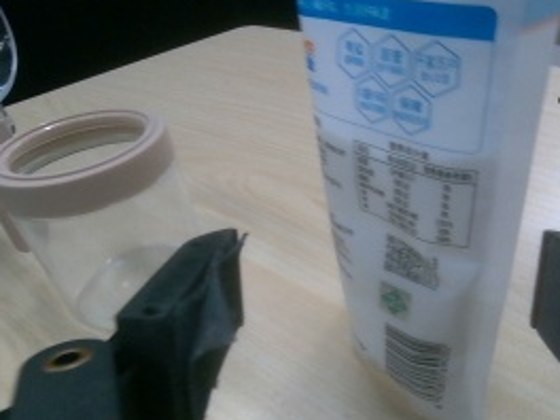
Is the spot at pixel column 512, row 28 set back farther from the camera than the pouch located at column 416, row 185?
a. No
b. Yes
a

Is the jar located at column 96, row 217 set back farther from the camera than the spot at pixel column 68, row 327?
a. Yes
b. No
b

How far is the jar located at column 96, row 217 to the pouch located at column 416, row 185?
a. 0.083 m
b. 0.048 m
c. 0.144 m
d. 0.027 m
c

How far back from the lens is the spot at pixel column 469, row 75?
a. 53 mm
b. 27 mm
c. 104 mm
c

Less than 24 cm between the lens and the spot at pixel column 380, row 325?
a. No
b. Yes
b

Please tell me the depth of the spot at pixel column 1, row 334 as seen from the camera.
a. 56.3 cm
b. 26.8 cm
b

